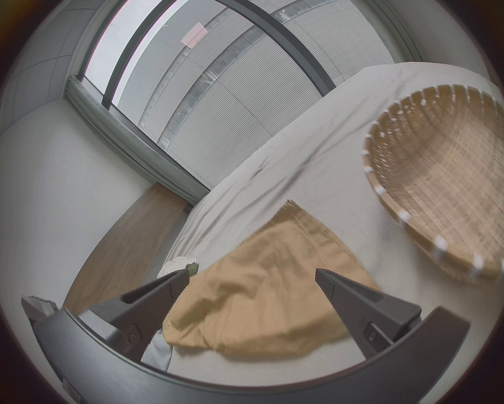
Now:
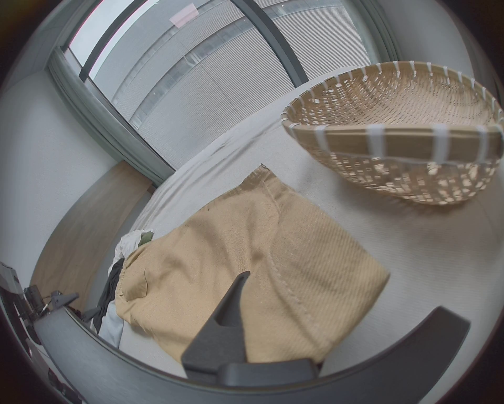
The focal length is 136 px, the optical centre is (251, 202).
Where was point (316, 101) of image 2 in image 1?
[382, 134]
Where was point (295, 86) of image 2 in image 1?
[322, 94]
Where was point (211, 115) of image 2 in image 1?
[240, 133]
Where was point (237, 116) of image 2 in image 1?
[266, 131]
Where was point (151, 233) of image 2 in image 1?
[196, 265]
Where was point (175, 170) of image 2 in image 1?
[209, 189]
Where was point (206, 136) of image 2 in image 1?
[237, 154]
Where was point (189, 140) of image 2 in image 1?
[220, 159]
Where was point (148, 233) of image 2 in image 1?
[193, 264]
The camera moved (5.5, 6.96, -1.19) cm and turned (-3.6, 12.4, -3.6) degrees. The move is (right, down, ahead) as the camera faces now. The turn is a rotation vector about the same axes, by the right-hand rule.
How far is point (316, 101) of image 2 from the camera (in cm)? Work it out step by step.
In image 1: (382, 134)
Lens distortion: too large to triangulate
Estimated depth ≈ 17.6 cm
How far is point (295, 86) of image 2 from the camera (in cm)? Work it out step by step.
In image 1: (322, 94)
Lens distortion: too large to triangulate
Estimated depth ≈ 84.2 cm
